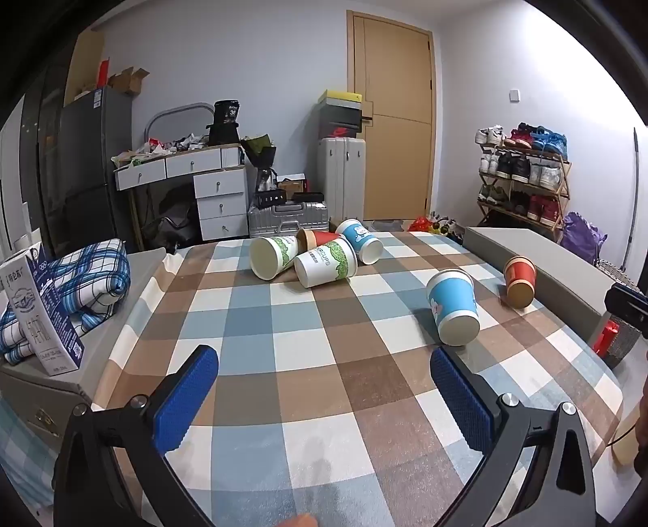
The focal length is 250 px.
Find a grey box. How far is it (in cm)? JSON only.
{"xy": [284, 220], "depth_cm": 142.4}
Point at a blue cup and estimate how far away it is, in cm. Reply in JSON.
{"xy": [450, 288], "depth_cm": 28.6}
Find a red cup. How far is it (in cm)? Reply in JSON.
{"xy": [518, 269], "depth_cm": 34.5}
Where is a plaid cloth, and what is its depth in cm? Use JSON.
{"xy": [325, 416], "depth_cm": 19.9}
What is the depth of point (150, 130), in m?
1.422
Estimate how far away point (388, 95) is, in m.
1.779
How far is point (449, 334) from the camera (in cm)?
26.3
